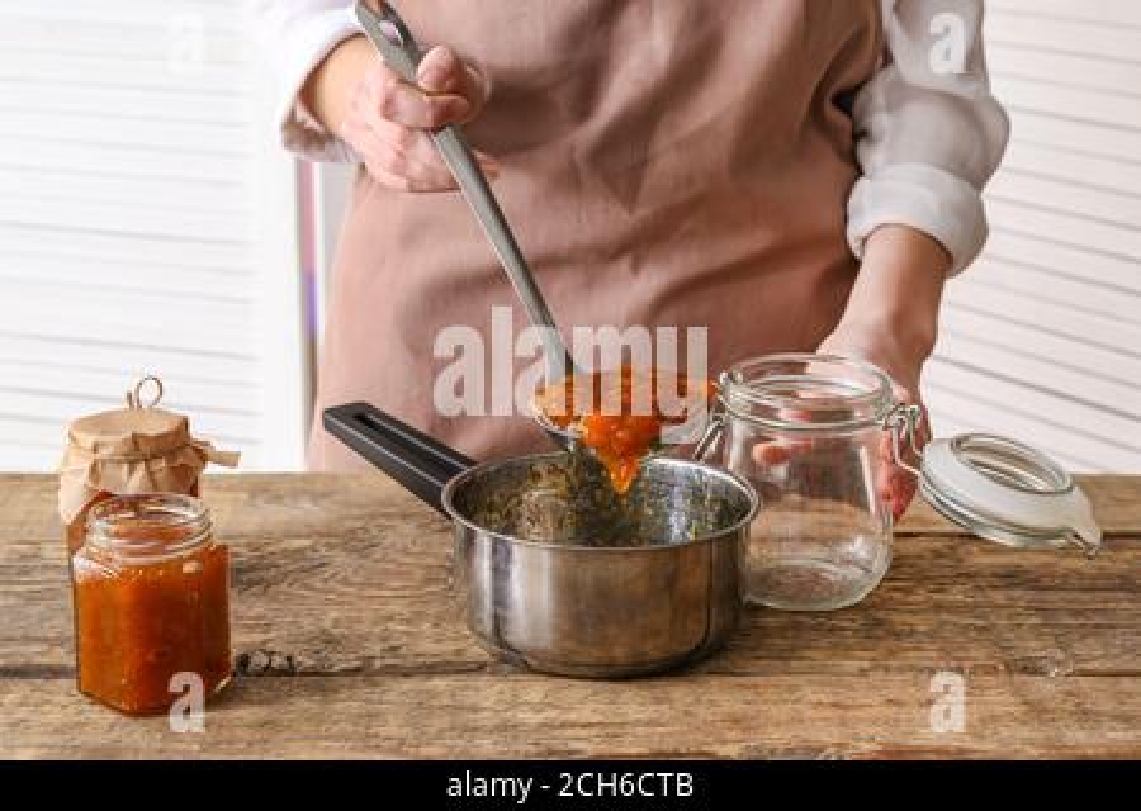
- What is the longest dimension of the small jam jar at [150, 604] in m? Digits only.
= 0.10
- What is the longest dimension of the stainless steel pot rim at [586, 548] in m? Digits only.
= 0.16
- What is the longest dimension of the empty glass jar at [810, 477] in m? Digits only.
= 0.13
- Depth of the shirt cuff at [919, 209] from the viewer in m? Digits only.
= 1.76
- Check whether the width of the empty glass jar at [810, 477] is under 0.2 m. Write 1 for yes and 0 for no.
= 1
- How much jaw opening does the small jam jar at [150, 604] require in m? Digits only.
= 0.07
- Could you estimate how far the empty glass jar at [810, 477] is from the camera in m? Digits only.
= 1.49
